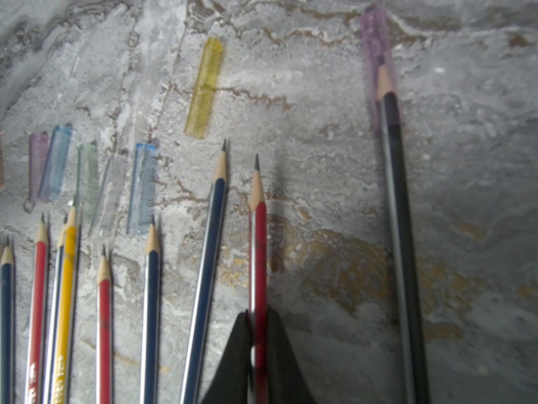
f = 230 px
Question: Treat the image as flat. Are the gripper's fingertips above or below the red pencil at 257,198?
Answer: below

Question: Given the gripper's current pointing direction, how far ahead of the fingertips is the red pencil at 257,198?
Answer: 0.028 metres

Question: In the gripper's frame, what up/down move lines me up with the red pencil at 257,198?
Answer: up 0.042 metres

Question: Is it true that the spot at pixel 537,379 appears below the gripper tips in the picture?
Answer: yes

